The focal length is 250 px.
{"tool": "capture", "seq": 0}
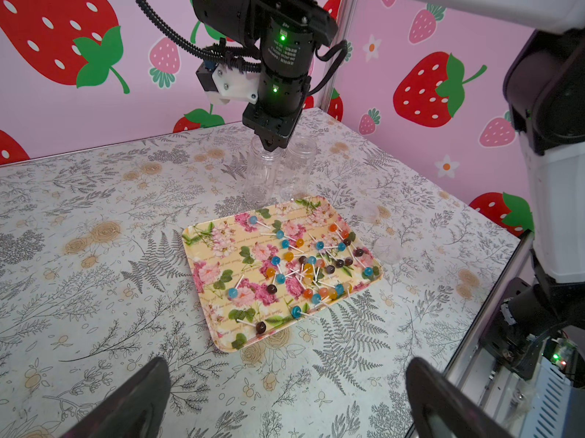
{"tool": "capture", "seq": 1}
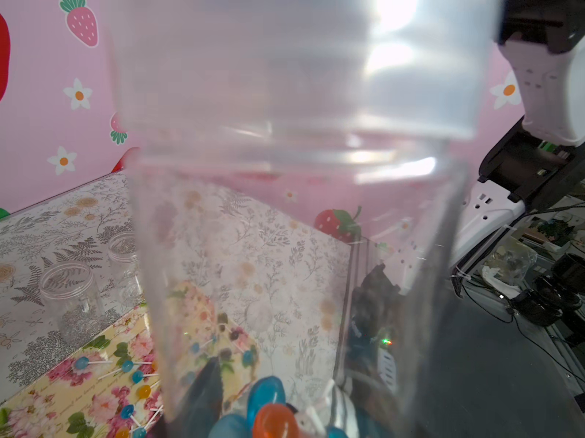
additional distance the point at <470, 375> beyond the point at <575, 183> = 17.6 cm
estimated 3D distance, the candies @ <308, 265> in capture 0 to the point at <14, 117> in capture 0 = 57.5 cm
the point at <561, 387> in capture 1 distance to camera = 51.3 cm
